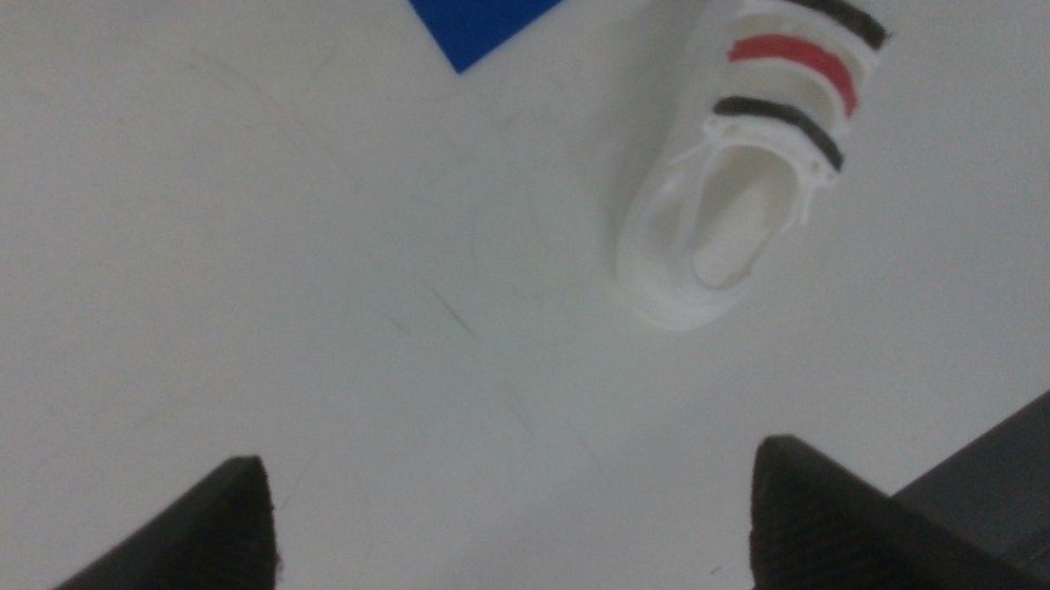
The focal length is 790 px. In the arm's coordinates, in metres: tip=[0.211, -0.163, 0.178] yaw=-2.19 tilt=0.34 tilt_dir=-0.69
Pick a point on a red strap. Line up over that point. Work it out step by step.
Red strap: pixel (765, 46)
Where the gripper would land: (496, 381)
Gap right in the picture ~ 0.078 m
Gap up in the picture ~ 0.100 m
Picture right, in the arm's axes = (cos(yaw), sin(yaw)) = (cos(-2.19), sin(-2.19)) = (-0.580, -0.814)
Picture up, in the arm's axes = (-sin(yaw), cos(yaw)) = (0.814, -0.580)
Move = gap right * picture right + gap up * picture up = 0.078 * (-0.580, -0.814) + 0.100 * (0.814, -0.580) = (0.036, -0.121) m
Target = tip + move = (0.211, -0.163) + (0.036, -0.121) = (0.247, -0.284) m
Distance to move = sqrt(0.036**2 + (-0.121)**2) = 0.126 m
Lined up before the move (within 0.02 m)? 0.126 >= 0.02, so no
